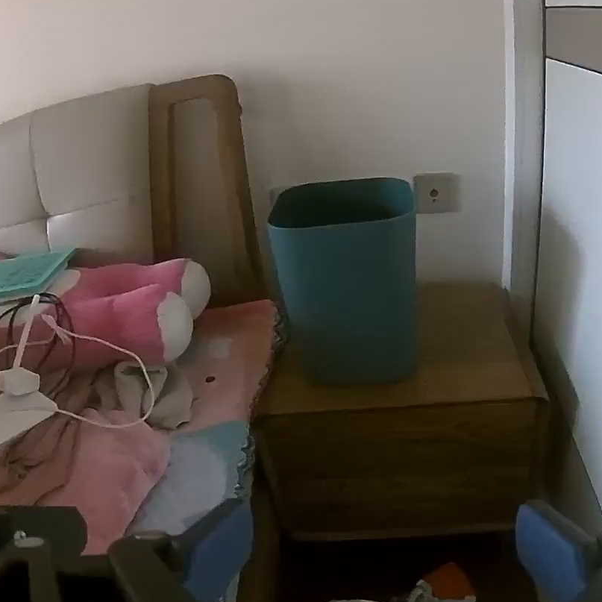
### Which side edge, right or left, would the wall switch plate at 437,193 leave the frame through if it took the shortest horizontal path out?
Right.

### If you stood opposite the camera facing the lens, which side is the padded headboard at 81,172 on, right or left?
Right.

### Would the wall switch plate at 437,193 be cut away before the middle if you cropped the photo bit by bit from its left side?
No.

